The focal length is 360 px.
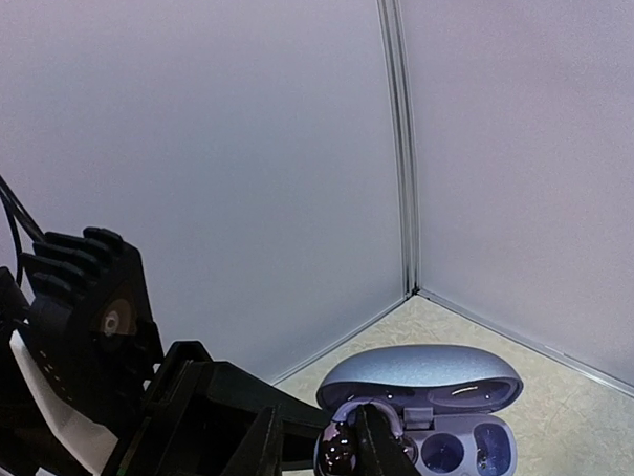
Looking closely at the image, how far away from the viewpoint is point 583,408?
0.434 metres

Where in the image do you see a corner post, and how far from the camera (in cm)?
(401, 144), 72.4 cm

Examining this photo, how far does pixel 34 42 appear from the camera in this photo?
11.93 inches

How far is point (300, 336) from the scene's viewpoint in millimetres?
697

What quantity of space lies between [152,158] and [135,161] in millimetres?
24

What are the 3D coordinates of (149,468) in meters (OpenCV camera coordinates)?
(-0.056, 0.078, 0.094)

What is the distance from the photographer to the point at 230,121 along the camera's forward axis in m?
0.504

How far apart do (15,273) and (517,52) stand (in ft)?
2.663

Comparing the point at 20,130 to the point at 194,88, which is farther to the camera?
the point at 194,88

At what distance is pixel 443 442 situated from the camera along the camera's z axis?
9.7 cm

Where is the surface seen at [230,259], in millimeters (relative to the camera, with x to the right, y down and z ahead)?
(-140, 35, 565)

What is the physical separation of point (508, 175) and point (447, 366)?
57.3 cm

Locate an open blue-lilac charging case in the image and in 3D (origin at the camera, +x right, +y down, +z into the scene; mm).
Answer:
(438, 390), at (36, 45, 94)

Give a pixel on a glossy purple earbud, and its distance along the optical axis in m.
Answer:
(341,451), 0.084 m

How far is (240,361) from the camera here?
62.8 cm

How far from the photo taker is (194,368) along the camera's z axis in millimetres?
134

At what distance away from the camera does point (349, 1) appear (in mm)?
569

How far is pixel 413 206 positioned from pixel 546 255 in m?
0.317

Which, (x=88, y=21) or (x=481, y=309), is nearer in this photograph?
(x=88, y=21)
